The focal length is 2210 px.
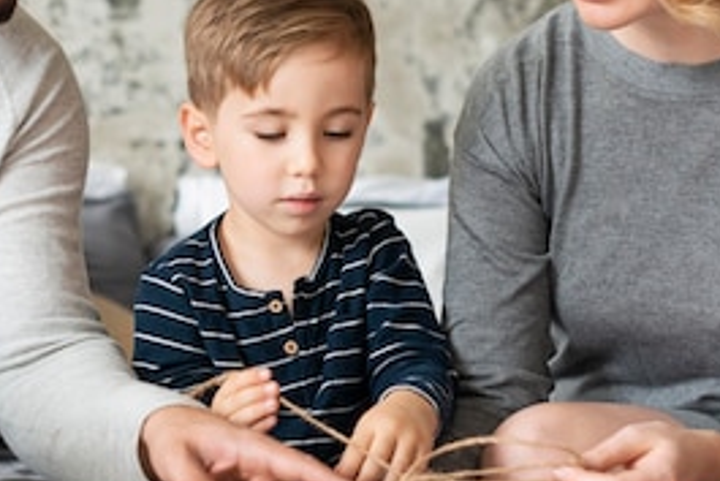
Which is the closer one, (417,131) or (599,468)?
(599,468)

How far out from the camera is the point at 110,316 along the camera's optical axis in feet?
11.5

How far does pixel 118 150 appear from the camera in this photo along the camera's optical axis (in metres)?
4.59

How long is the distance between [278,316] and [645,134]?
1.31 feet

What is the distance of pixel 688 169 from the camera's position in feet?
7.11

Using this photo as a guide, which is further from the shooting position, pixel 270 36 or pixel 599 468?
pixel 270 36

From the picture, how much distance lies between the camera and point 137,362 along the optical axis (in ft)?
7.17

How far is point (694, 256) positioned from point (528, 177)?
0.58ft

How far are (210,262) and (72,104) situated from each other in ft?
0.70

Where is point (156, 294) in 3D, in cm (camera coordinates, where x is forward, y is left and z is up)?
(220, 20, -5)

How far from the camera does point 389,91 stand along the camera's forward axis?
4.64 meters

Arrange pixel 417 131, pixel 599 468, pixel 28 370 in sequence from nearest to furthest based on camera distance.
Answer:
pixel 599 468, pixel 28 370, pixel 417 131

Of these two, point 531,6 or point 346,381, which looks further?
point 531,6

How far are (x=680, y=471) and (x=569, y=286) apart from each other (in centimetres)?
56

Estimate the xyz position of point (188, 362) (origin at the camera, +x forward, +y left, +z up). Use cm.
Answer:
(216, 17, -12)

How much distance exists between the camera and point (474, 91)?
222 cm

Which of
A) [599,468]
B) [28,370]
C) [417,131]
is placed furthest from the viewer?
[417,131]

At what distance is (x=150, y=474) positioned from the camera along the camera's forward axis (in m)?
1.78

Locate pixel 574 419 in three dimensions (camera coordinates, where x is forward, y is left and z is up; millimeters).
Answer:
(1921, -183, -153)

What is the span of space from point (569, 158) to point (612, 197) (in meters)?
0.06

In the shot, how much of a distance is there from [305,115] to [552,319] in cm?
33

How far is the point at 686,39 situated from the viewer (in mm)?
2192

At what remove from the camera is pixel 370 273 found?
7.25 feet
